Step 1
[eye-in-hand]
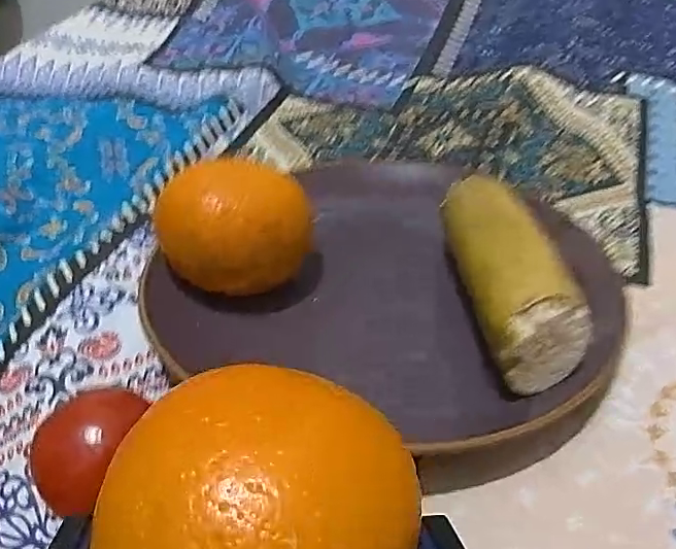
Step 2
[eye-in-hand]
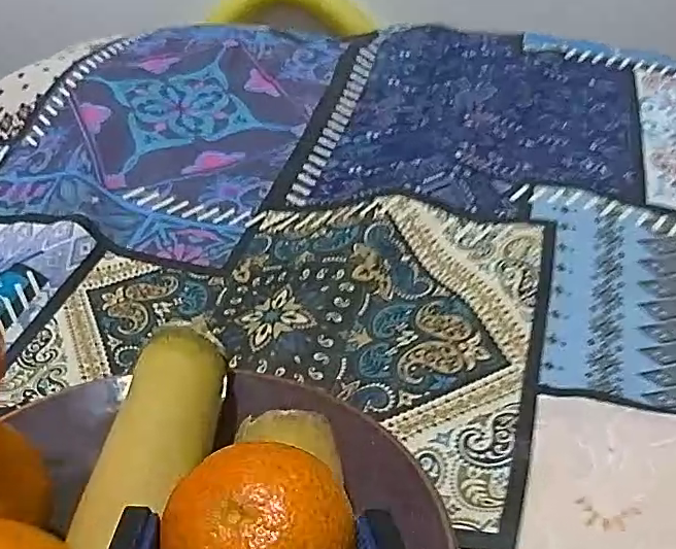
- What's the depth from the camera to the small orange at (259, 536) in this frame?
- The distance between the lens and the small orange at (259, 536) is 9.7 centimetres.
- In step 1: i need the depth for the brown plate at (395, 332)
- From where the picture was taken, the brown plate at (395, 332) is about 24.4 centimetres away.
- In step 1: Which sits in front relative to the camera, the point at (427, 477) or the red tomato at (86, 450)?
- Of the point at (427, 477) and the red tomato at (86, 450), the one in front from the camera's view is the red tomato at (86, 450).
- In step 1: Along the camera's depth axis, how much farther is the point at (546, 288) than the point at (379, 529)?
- The camera's distance to the point at (546, 288) is greater than its distance to the point at (379, 529) by 10.5 centimetres.
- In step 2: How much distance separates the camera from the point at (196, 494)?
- The picture puts the point at (196, 494) at a depth of 10.4 centimetres.
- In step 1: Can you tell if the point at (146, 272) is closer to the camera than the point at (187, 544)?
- nope
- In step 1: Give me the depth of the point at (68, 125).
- The camera's distance to the point at (68, 125) comes out to 38.9 centimetres.
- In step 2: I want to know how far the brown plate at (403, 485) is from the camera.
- The picture puts the brown plate at (403, 485) at a depth of 19.4 centimetres.
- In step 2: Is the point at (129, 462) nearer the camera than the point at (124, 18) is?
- yep
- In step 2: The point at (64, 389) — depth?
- The depth of the point at (64, 389) is 23.6 centimetres.
